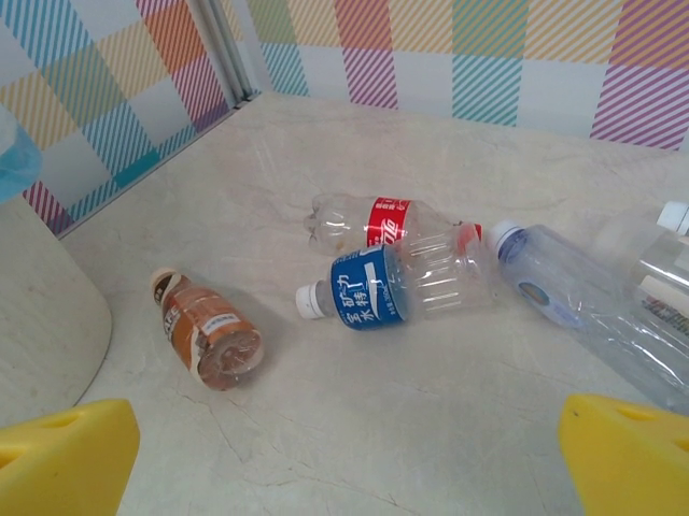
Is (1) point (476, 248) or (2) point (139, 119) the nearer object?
(1) point (476, 248)

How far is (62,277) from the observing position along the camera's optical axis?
365mm

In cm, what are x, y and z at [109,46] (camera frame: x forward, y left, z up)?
(61.6, 33.8, 31.3)

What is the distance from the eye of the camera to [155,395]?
1.184 ft

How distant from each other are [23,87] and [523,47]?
62.7 centimetres

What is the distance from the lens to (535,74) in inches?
19.16

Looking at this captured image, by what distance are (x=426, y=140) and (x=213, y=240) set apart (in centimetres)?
29.5

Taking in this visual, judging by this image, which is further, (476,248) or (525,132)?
(525,132)

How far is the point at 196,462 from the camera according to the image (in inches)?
12.33

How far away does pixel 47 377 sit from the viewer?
1.122ft

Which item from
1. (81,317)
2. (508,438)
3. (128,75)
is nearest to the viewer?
(508,438)

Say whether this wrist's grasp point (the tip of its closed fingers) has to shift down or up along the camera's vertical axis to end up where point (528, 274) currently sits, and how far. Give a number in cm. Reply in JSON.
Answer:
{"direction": "up", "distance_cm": 2.3}

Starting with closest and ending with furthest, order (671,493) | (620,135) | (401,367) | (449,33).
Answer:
(671,493), (401,367), (620,135), (449,33)

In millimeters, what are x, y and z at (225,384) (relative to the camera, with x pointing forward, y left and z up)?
(340, 92, -101)

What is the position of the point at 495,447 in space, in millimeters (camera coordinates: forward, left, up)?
(280, -104, -126)

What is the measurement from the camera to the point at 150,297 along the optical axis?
445mm

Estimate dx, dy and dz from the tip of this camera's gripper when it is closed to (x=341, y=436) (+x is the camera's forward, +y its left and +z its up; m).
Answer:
(0.213, 0.000, -0.094)

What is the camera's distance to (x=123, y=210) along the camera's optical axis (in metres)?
0.575

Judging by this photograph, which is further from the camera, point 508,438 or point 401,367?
point 401,367

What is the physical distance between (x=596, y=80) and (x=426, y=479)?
443 millimetres

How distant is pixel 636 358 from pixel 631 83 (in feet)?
1.009

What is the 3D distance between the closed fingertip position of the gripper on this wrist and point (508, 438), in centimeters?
23.6

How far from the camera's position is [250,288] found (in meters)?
0.425

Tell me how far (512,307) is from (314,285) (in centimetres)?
16.7

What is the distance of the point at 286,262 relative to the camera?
0.441 meters

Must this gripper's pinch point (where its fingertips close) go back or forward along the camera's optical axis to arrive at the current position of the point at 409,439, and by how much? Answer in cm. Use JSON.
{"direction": "forward", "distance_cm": 20.2}

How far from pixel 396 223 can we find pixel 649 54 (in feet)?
1.026
